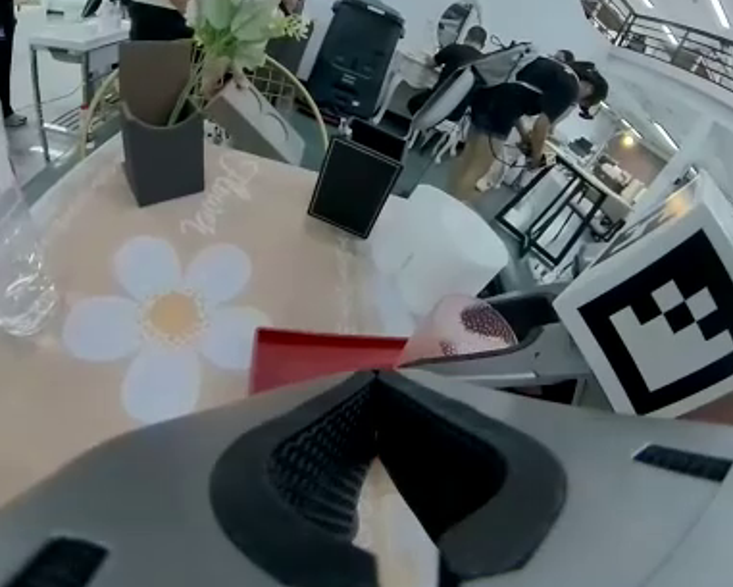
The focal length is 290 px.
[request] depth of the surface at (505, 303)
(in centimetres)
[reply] 22.1 centimetres.
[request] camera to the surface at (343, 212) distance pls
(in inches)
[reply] 13.6 inches.
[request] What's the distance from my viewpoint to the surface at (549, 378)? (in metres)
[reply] 0.122 metres.
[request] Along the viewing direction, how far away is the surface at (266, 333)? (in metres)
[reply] 0.236 metres.
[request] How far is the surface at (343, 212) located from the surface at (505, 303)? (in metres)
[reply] 0.216 metres.
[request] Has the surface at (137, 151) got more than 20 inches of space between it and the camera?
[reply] No.
